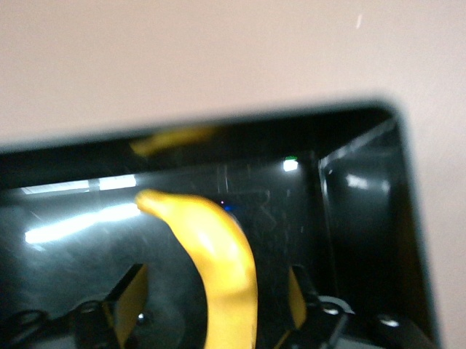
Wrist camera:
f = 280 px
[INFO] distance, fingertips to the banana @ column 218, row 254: 17 millimeters
